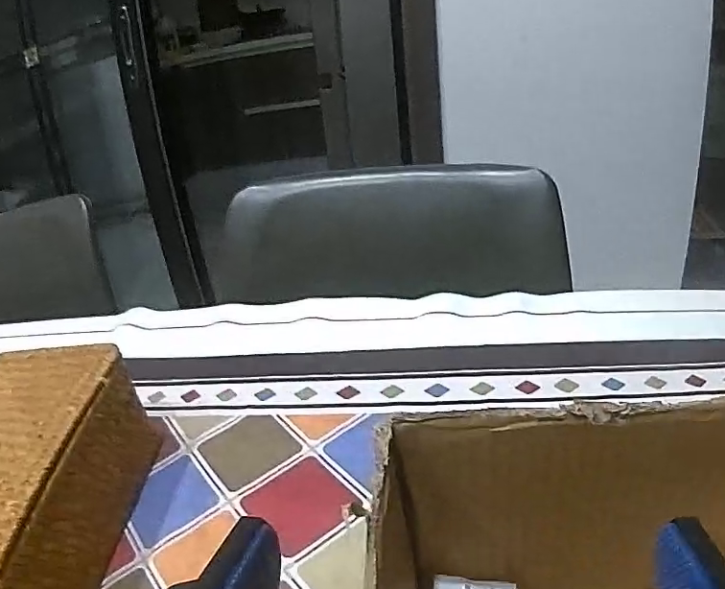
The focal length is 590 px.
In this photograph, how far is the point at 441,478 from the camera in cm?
23.1

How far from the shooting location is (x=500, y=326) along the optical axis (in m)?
0.531

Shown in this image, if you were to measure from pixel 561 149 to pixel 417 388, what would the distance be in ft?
3.066

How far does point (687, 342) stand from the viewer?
471 mm

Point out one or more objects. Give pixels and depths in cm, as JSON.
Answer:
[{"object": "counter", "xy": [302, 505], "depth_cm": 38.1}, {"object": "woven basket", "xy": [5, 514], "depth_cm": 28.4}, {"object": "open cardboard box", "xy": [628, 476], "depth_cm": 22.2}]

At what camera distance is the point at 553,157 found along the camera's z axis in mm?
1234

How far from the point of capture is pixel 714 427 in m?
0.203

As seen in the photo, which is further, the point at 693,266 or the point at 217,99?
the point at 217,99

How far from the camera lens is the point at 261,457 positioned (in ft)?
1.405

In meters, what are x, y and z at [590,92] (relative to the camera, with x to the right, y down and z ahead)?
(0.466, -0.445, 1.144)

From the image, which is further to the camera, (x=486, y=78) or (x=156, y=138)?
(x=156, y=138)

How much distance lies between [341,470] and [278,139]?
3.107 meters

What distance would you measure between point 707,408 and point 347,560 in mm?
233

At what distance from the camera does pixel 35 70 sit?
1381mm

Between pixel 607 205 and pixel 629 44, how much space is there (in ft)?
1.257

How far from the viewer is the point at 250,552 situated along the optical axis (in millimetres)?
100

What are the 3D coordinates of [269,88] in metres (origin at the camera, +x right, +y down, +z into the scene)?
(-0.549, -1.162, 3.181)

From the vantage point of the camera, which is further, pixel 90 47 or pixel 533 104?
pixel 90 47
